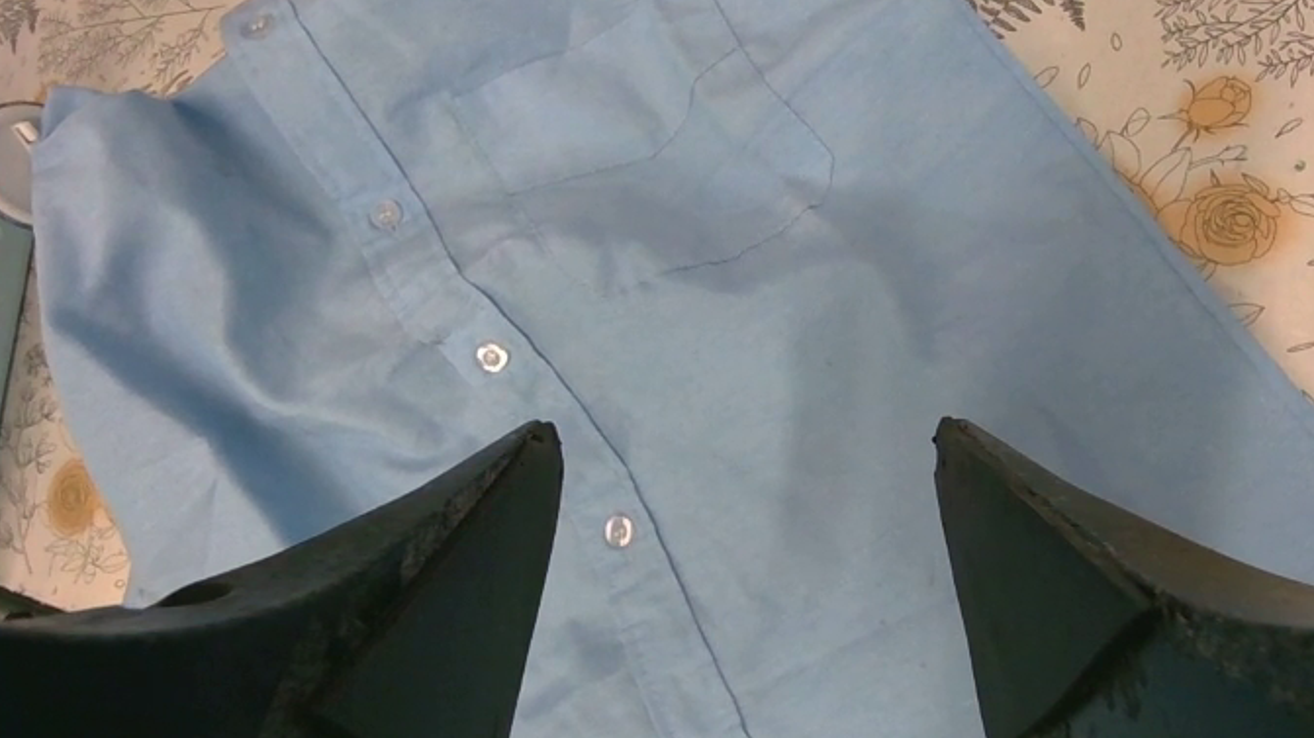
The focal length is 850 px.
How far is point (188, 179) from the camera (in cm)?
29.2
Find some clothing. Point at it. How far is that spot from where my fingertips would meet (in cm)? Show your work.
Where the fingertips would meet: pixel (745, 441), depth ≈ 14.9 cm
Clothing: pixel (617, 169), depth ≈ 33.6 cm
Ahead = object depth − fingertip depth = 33.6 − 14.9 = 18.7 cm
Right of the fingertips ≈ -5.2 cm
Down from the fingertips ≈ -8.5 cm
Distance = √(ahead² + right² + down²) = √(18.7² + (-5.2)² + (-8.5)²) = 21.2 cm
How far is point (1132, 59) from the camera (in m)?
0.281
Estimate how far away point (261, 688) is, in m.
0.061
